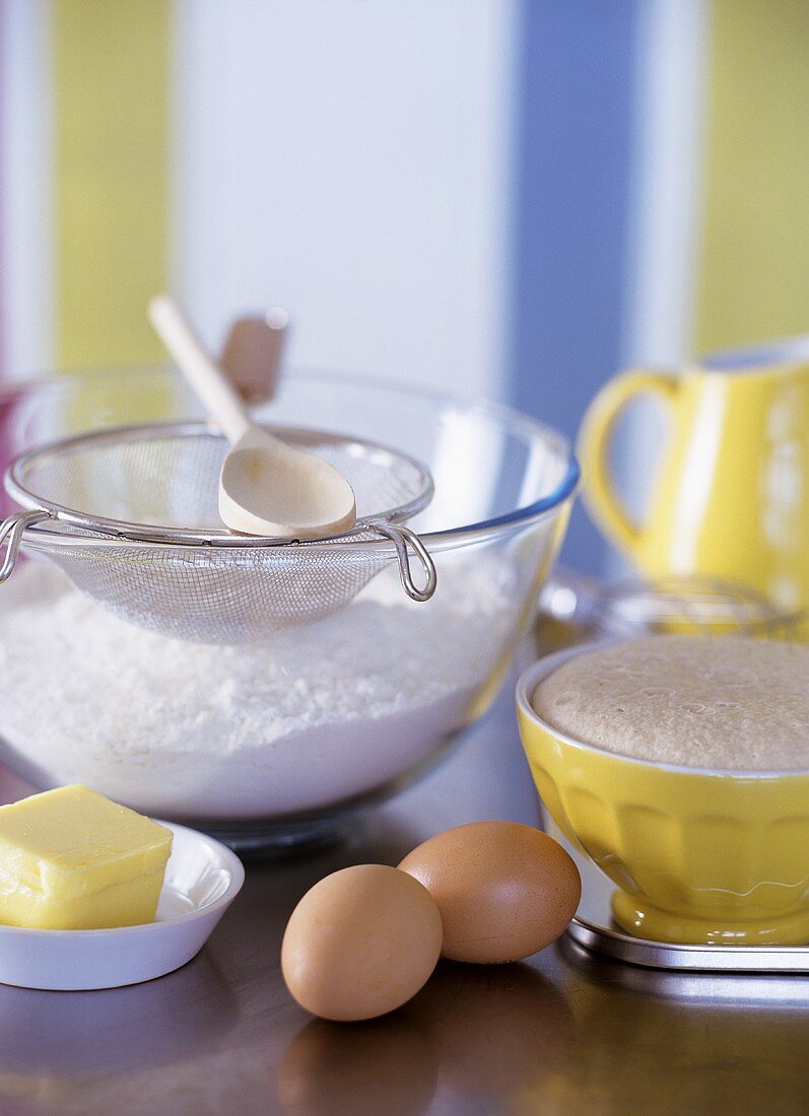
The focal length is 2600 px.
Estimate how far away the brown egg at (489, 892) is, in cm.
78.4
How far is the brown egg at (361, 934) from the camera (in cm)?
75.0
